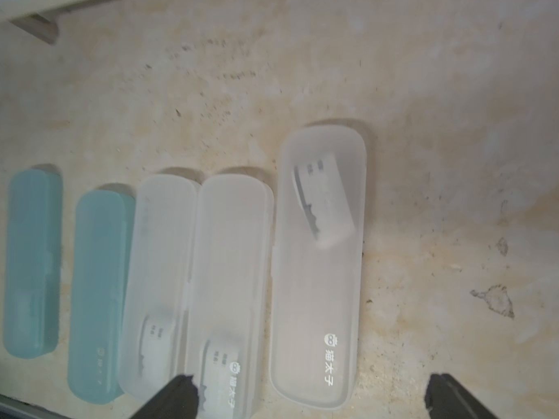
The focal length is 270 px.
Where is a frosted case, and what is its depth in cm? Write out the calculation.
Position in the image: (315, 267)
Endpoints: (272, 264), (360, 269)
Apparent size = √((360 − 272)² + (269 − 264)²) = 88 px
Physical size ≈ 8.0 cm
Depth = focal length × physical size ÷ apparent size = 270 × 8.0 ÷ 88 = 24.5 cm
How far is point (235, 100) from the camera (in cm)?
27.2
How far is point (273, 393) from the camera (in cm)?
25.0
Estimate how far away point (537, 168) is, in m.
0.193
